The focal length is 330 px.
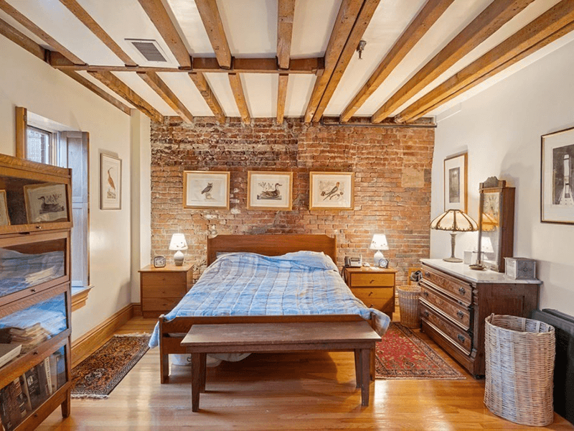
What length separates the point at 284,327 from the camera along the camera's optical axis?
2.54 metres

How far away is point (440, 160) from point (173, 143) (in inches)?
142

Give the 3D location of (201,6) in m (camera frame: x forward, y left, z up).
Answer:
(1.83, 0.47, 1.15)

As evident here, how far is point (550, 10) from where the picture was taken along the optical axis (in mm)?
2016

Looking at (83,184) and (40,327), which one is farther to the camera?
(83,184)

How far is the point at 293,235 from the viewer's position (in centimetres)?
451

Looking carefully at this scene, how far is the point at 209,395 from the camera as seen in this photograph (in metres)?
2.50

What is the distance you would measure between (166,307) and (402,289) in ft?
9.73

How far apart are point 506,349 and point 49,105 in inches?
156

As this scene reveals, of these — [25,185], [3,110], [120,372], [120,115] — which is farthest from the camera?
[120,115]

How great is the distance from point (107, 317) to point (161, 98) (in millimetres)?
2483

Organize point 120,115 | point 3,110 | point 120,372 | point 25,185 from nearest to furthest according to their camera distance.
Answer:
point 25,185
point 3,110
point 120,372
point 120,115

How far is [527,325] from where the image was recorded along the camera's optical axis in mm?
2500

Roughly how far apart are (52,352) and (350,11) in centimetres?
275

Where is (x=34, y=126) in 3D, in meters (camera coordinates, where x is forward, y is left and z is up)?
(2.89, 2.21, 0.78)

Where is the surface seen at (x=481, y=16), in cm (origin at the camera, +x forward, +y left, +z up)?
(205, -119, 122)

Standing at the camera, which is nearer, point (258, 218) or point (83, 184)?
point (83, 184)

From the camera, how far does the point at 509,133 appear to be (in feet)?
10.1

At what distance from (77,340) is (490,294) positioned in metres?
3.68

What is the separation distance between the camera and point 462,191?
3832 mm

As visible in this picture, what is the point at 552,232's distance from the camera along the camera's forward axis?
258 cm

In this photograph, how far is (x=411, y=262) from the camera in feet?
15.4

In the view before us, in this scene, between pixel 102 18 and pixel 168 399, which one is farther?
pixel 168 399
